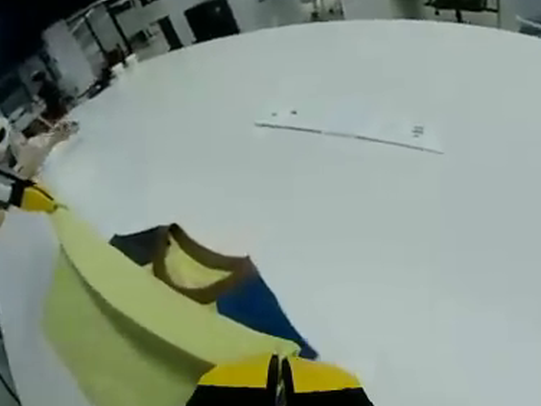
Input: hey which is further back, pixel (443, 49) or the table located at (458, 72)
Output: Pixel (443, 49)
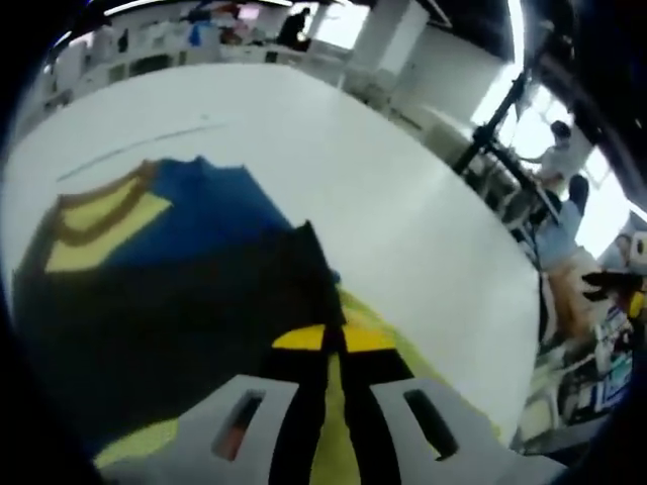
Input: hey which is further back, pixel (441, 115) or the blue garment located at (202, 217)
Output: Pixel (441, 115)
